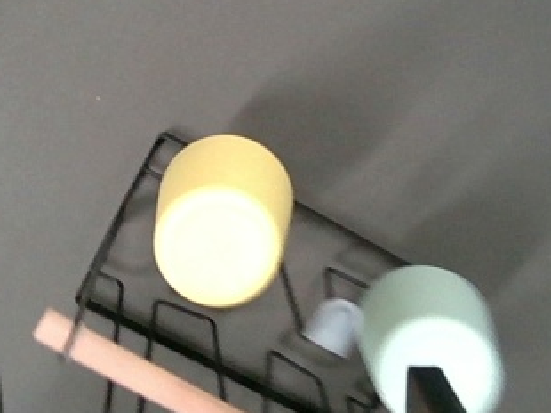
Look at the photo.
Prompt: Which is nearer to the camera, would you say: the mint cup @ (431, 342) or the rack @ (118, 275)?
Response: It looks like the mint cup is nearer.

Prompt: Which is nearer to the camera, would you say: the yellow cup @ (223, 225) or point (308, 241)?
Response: It looks like the yellow cup @ (223, 225) is nearer.

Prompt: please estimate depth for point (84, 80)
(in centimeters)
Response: Depth: 43.1 cm.

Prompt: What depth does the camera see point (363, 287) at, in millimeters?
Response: Estimated at 490 mm.

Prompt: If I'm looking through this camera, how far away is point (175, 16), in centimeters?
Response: Point (175, 16) sits about 42.6 cm away.

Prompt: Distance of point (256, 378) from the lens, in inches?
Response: Somewhere near 19.7 in.

